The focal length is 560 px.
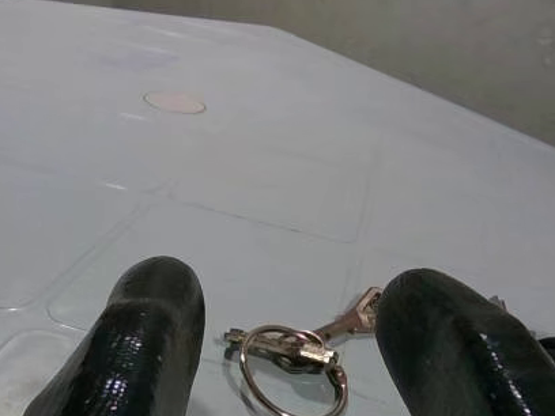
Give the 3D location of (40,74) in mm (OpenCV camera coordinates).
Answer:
(-187, -106, 430)

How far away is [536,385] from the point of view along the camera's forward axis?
0.065 m

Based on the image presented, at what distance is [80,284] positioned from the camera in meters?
0.202

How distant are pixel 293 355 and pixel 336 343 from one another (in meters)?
0.022

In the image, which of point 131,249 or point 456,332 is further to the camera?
point 131,249

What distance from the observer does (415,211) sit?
0.342 m

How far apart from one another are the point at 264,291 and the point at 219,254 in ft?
0.103

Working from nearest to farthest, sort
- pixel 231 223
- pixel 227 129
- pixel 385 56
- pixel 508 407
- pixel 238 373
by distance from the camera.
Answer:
pixel 508 407 < pixel 238 373 < pixel 231 223 < pixel 227 129 < pixel 385 56

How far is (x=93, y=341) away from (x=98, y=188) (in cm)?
22.0

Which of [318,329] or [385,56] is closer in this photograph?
[318,329]

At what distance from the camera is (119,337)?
6.8cm

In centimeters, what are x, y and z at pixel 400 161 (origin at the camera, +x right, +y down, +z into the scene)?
(9.4, -3.6, 42.8)

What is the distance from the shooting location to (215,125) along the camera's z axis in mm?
409

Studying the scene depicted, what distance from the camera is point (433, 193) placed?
14.99 inches

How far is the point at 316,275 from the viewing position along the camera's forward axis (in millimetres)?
246

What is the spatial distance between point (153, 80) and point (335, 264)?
0.296 meters

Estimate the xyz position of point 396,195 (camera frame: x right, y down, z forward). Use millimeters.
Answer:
(77, -8, 362)

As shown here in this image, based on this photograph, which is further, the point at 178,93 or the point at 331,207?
the point at 178,93

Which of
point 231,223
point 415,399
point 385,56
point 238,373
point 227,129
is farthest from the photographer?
point 385,56

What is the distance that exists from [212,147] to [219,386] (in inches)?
8.66

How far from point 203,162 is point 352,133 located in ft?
0.569

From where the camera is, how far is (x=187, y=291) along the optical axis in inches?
3.70

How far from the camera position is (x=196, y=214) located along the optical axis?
0.275 m
